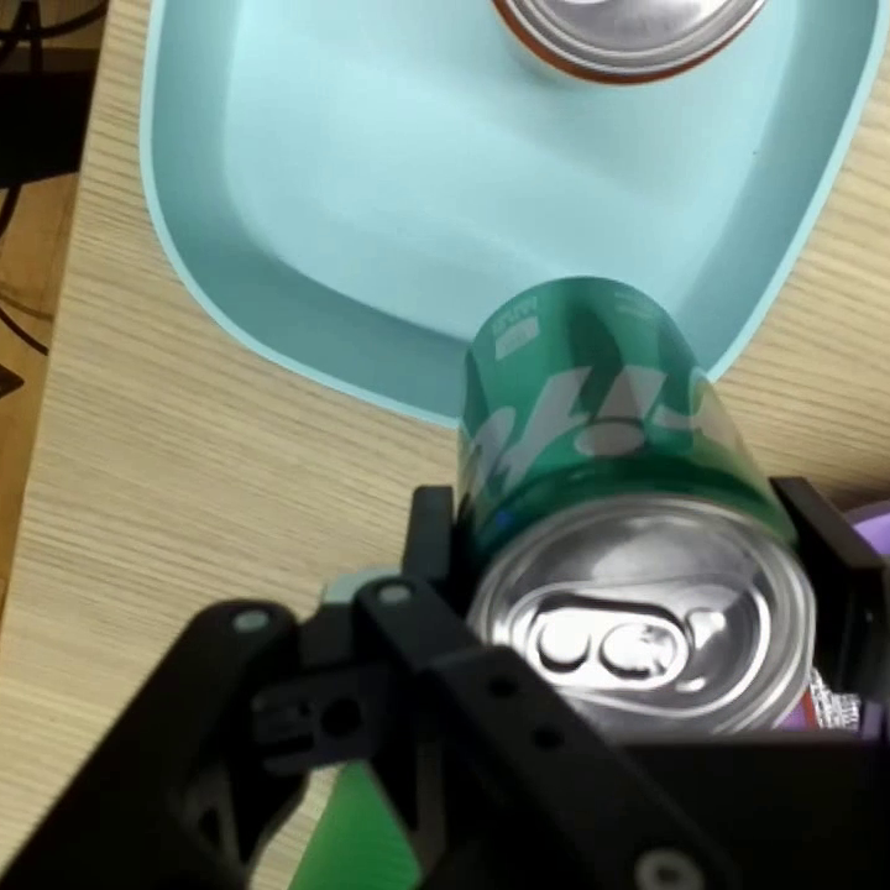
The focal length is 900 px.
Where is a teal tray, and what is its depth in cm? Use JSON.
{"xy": [394, 177], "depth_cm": 27.8}
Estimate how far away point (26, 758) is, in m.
0.384
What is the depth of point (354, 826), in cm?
32.2
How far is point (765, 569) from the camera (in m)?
0.130
